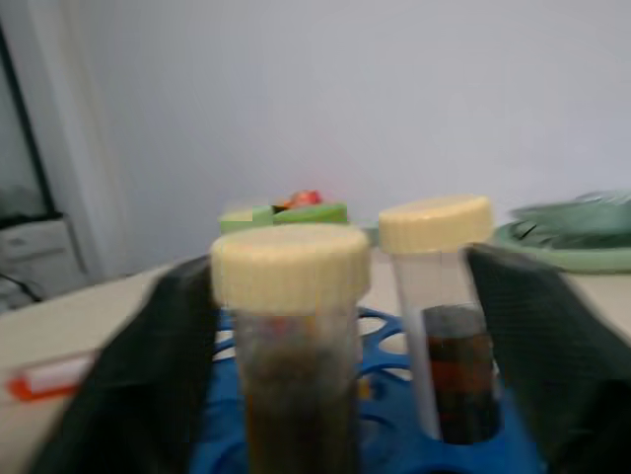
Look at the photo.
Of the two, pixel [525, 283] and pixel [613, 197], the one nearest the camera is pixel [525, 283].
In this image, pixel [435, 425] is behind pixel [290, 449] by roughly 4 centimeters.
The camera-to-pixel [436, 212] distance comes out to 11 centimeters.
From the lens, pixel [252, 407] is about 9 centimeters away.
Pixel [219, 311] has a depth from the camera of 9 centimeters.
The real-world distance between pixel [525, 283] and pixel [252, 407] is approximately 6 centimeters.
